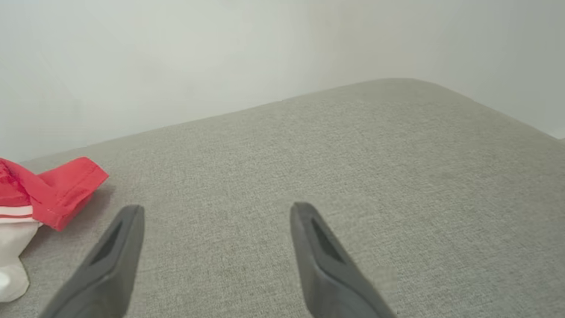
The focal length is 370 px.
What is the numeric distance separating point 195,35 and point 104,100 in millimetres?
177

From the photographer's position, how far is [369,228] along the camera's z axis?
24.1cm

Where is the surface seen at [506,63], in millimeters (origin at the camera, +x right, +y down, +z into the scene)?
(398, -167, 727)

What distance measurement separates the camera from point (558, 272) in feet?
0.679

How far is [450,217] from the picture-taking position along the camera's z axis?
24.7 centimetres

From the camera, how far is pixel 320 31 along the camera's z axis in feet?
2.022

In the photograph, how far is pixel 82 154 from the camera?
1.295 feet

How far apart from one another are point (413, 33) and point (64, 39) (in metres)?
0.549

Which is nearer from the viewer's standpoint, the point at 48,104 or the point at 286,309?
the point at 286,309

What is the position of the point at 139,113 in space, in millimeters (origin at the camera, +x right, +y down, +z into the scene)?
(-235, -76, 589)

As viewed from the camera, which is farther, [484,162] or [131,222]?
[484,162]

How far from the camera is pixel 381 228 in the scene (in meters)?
0.242

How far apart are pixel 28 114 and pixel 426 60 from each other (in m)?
0.667

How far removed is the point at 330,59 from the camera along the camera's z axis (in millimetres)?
639

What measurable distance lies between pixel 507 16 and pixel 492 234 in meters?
0.586

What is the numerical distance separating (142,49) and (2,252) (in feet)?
1.357

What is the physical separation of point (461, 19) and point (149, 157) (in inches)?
22.51

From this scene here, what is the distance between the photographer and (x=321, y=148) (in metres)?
0.337

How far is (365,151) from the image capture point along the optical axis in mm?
327

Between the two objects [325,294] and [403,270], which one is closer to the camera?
[325,294]

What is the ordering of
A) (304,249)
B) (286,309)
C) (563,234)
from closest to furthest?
(304,249), (286,309), (563,234)

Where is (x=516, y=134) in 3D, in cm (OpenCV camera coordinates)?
(20.3, -2.0, 35.0)

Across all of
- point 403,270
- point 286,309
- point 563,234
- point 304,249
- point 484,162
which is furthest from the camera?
point 484,162
